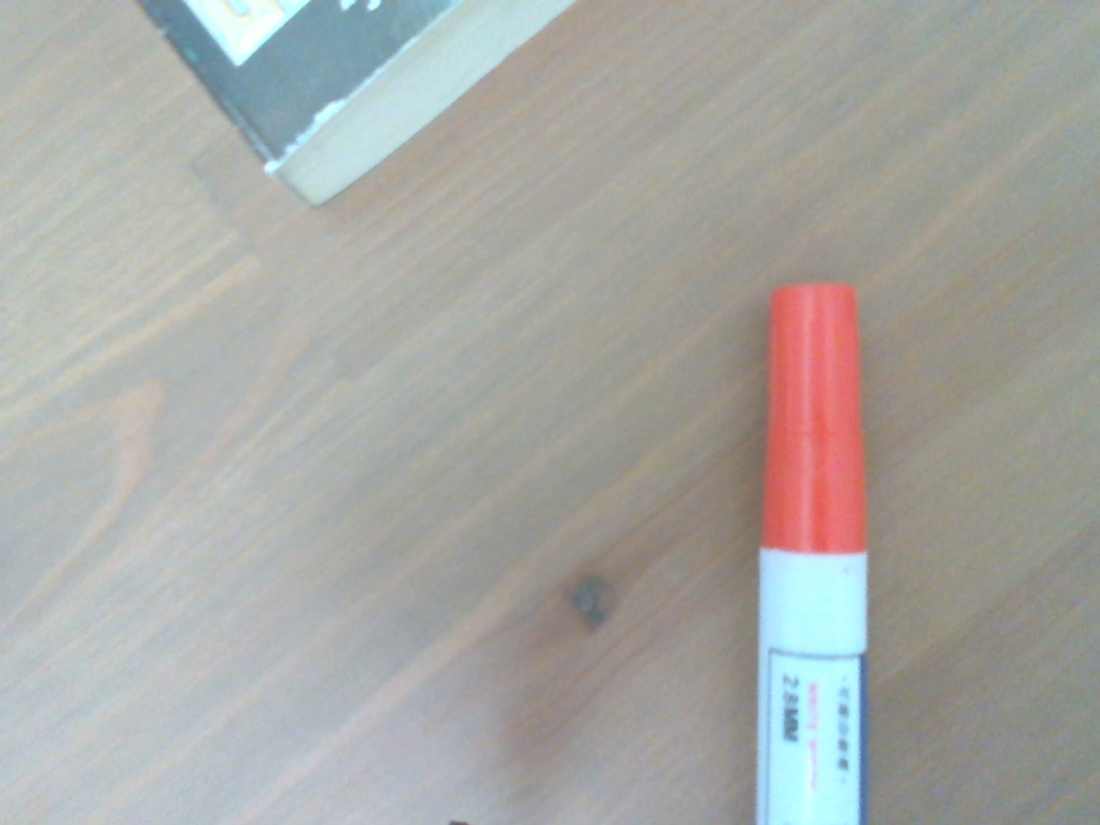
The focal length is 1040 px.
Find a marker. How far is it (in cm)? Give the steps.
Position in the image: (812, 774)
Edges: (760, 553), (865, 554)
Span in the image = √((865 - 760)² + (554 - 553)²) = 105 px
True span ≈ 1.4 cm
Depth = focal length · true span / span in the image = 1040 · 1.4 / 105 = 13.9 cm
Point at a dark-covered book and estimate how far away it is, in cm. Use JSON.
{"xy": [327, 85], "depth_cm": 14.6}
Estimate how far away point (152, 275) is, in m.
0.170
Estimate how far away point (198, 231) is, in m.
0.170
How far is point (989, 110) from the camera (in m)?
0.167
